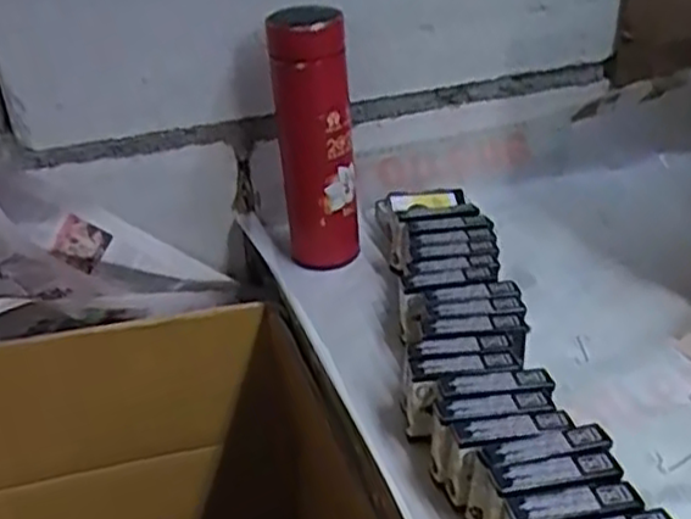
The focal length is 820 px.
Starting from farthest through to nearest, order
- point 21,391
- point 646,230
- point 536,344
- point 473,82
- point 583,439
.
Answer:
point 473,82, point 646,230, point 21,391, point 536,344, point 583,439

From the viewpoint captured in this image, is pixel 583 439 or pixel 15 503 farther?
pixel 15 503

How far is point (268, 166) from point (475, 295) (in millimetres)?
281

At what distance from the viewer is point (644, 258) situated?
2.472 feet

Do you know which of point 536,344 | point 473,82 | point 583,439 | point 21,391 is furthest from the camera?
point 473,82

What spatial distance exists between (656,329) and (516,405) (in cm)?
22.3

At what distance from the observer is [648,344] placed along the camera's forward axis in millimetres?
659

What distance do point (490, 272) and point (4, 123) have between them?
43.4 centimetres

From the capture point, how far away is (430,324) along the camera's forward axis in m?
0.587

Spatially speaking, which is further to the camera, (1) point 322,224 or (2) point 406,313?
(1) point 322,224

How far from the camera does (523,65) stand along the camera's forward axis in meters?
0.880

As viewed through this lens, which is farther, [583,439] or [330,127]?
[330,127]

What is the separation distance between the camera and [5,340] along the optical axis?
27.16 inches

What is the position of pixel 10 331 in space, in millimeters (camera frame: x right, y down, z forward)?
(-281, 61, 686)

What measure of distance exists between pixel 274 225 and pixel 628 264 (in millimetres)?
336

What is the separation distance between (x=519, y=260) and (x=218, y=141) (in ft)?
0.999

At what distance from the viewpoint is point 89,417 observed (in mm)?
744

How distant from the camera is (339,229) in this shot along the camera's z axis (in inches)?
30.03

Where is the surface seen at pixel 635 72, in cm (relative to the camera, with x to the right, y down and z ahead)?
(32.4, -20.9, 92.1)

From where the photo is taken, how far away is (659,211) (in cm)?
80.1

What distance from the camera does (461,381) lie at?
526 millimetres

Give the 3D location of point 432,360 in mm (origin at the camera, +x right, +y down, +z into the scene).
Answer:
(58, 67, 548)

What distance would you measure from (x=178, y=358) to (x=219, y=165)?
19.6 cm
